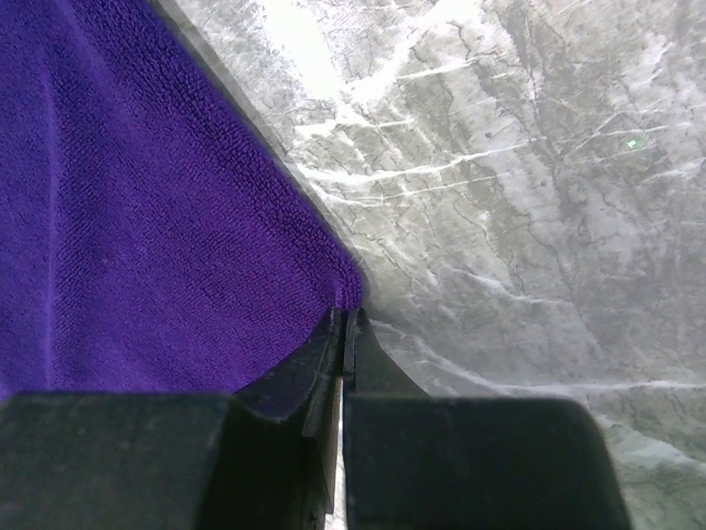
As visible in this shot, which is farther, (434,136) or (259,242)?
(259,242)

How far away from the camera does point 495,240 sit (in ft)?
0.405

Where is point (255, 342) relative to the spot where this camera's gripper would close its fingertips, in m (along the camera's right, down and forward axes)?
(-0.035, 0.012, 0.014)

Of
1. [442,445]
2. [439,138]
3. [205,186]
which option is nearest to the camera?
[442,445]

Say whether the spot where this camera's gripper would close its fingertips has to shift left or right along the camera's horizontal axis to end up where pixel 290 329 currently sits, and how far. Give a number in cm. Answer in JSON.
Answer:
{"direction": "left", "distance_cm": 2.0}

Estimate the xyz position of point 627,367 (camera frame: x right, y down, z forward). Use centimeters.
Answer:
(7.8, 3.1, 12.7)

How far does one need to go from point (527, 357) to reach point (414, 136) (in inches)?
3.02

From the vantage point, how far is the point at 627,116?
0.100 meters

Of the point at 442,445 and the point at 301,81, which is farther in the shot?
the point at 301,81

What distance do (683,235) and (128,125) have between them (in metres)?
0.162

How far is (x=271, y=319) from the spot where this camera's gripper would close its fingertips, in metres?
0.028

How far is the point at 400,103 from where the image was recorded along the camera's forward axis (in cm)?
11.6

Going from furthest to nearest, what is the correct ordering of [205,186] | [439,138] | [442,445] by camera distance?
1. [205,186]
2. [439,138]
3. [442,445]

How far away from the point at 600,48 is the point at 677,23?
0.014m

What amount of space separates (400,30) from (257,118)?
0.050 meters

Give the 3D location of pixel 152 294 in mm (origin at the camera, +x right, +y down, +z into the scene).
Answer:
(-81, 12, 167)

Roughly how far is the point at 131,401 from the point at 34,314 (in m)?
0.212

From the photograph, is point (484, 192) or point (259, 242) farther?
point (259, 242)

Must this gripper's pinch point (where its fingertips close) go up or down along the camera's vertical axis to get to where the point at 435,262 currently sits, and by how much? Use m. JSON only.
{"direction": "up", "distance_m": 0.019}

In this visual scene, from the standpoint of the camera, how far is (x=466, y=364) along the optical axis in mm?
145

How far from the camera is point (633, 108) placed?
0.099m

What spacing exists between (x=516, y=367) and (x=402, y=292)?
4.4 cm

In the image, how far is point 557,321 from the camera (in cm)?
12.8

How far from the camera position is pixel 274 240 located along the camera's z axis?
0.464 feet

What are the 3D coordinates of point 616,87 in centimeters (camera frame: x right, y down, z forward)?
(5.9, -4.0, 9.9)

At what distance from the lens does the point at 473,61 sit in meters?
0.106

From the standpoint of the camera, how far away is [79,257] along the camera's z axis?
16.6 centimetres
